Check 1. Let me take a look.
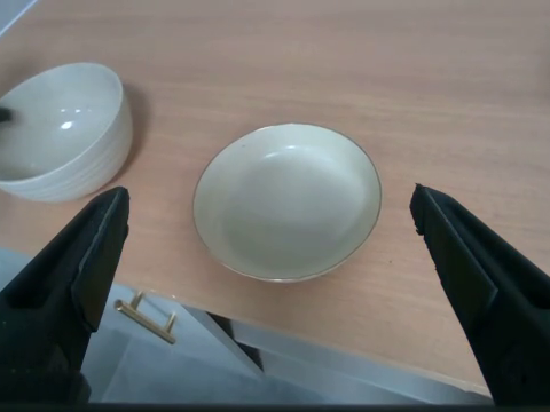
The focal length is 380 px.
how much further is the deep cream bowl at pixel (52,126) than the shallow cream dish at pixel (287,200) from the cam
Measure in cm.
8.4 cm
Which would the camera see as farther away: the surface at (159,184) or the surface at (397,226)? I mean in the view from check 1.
the surface at (159,184)
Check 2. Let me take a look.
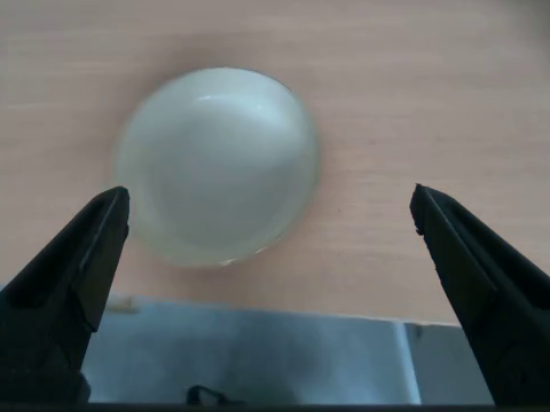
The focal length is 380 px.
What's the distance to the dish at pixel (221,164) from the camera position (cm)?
24.8 cm
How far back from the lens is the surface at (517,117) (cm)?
23.9 cm
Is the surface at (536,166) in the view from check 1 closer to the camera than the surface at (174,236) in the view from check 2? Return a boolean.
false
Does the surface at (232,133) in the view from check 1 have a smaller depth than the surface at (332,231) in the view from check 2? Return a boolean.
false
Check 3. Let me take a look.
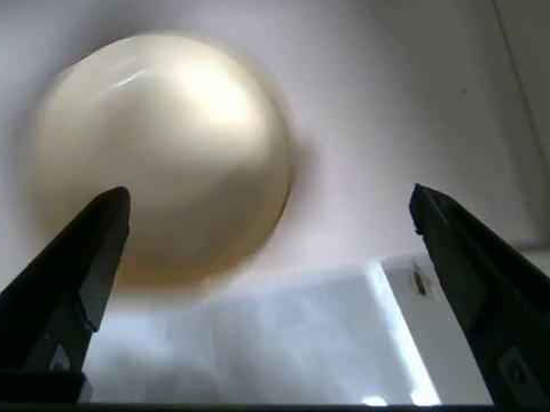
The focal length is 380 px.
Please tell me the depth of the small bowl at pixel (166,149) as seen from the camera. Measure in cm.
19.3 cm
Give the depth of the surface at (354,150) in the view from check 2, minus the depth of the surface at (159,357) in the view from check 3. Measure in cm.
-35.8 cm
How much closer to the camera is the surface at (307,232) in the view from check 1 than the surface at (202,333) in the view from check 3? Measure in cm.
33.7 cm
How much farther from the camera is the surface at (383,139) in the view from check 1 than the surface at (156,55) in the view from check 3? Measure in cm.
11.6 cm
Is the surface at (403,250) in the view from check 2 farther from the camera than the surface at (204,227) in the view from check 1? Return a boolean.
false
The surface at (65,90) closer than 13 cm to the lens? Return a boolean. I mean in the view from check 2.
false
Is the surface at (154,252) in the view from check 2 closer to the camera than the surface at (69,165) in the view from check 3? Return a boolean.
false
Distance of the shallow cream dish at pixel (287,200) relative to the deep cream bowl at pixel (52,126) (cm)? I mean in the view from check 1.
26.1 cm
